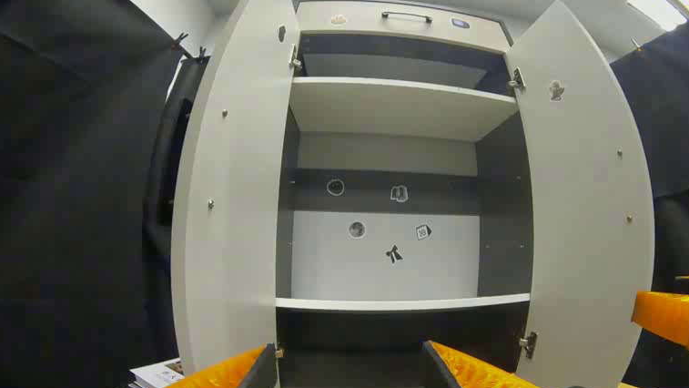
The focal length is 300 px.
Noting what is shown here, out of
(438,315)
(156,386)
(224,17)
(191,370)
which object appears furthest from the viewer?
(224,17)

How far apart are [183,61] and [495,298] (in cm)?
145.8

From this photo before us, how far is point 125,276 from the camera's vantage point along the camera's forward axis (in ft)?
2.178

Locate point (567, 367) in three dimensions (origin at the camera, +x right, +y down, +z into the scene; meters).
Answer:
(0.327, 0.277, 0.254)

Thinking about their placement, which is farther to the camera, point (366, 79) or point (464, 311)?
point (464, 311)

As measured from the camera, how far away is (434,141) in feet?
2.350

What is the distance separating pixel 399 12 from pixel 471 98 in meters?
0.312

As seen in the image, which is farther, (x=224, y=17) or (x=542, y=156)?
(x=224, y=17)

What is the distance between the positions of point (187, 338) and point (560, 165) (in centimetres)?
53.8

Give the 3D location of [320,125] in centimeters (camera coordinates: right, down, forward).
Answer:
(-5.8, -19.1, 69.1)

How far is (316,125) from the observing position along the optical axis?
0.693 m

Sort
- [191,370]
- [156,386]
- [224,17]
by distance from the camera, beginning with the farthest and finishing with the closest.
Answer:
[224,17]
[156,386]
[191,370]

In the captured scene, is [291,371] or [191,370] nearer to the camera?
[191,370]

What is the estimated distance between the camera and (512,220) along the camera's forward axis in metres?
0.517

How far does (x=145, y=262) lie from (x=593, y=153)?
44.73 inches

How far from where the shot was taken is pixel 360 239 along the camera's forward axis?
672 mm

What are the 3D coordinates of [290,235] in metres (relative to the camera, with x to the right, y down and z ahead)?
(-0.122, 0.105, 0.643)

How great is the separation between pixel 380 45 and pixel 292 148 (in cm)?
34.2

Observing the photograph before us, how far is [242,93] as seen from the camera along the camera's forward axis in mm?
293

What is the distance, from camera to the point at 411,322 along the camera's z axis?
62.1 centimetres

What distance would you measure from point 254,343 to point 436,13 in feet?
2.775

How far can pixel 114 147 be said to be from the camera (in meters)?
0.677

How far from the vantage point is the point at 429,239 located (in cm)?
67.1
